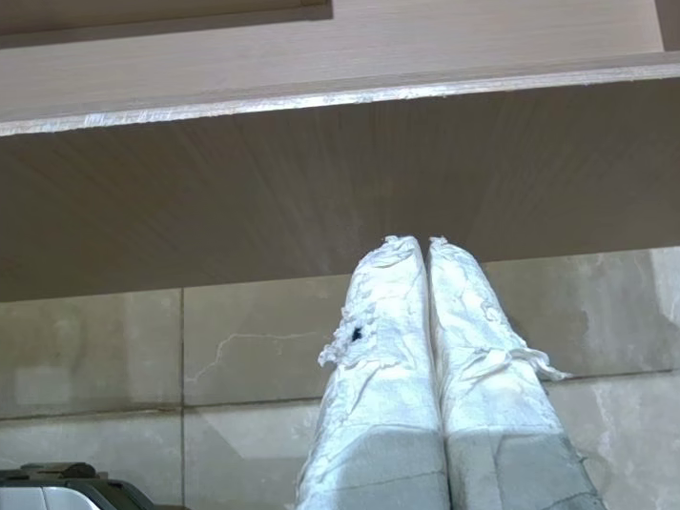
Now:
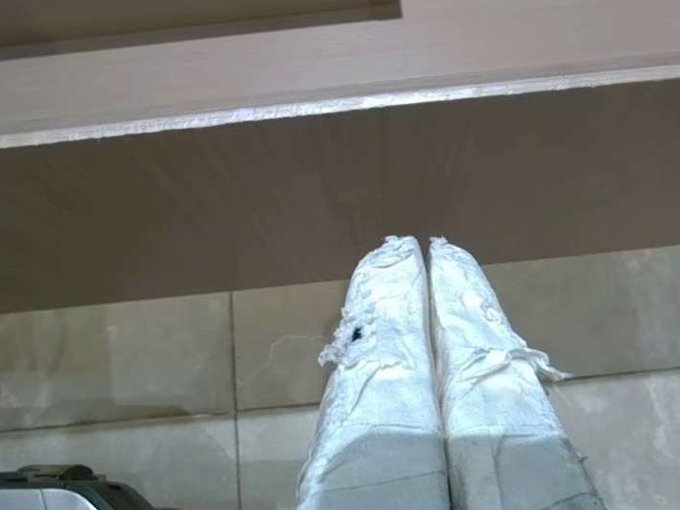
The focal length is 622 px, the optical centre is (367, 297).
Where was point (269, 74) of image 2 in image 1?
[200, 74]
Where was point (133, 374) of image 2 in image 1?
[83, 367]
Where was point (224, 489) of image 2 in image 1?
[168, 483]
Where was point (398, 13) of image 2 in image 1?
[329, 14]
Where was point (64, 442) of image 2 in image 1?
[13, 433]
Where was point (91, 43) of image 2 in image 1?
[26, 40]
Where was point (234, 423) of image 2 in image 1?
[180, 419]
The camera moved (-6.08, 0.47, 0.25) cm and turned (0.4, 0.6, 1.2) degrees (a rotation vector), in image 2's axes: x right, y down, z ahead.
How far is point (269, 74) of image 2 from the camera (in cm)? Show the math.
Match in image 1: (200, 74)
Lens distortion: small
Without the rotation = (200, 74) rotated by (-0.4, -0.6, -1.2) degrees = (189, 82)
Parallax in x = 189 - 269 = -80 px
Pixels from centre = 189 - 367 = -178 px
Depth = (focal length * move right - pixels from centre * move ahead) / parallax = (622 * (-6.08) - (-178) * 0.25) / (-80) = (-3781.76 - (-44.5)) / (-80) = -3737.26 / (-80) = 46.7 cm
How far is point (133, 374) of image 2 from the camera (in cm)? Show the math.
Match in image 1: (83, 367)
Lens distortion: small
Without the rotation = (83, 367) rotated by (-0.4, -0.6, -1.2) degrees = (76, 378)
Parallax in x = 76 - 133 = -57 px
Pixels from centre = 76 - 367 = -291 px
Depth = (focal length * move right - pixels from centre * move ahead) / parallax = (622 * (-6.08) - (-291) * 0.25) / (-57) = (-3781.76 - (-72.75)) / (-57) = -3709.01 / (-57) = 65.1 cm
